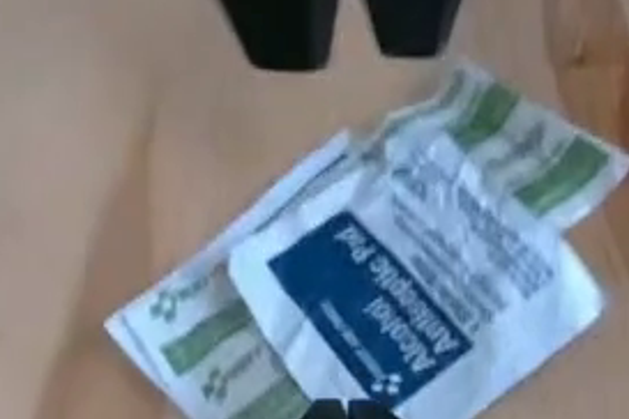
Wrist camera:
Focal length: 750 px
please estimate depth for the blue label
Tell me briefly.
About 4.9 inches.
please estimate depth for the green-and-white printed packet at pixel (185, 332)
Tell me briefly.
About 5.4 inches.
how wide would u say the blue label is
Tell me briefly.
My estimate is 0.7 inches.
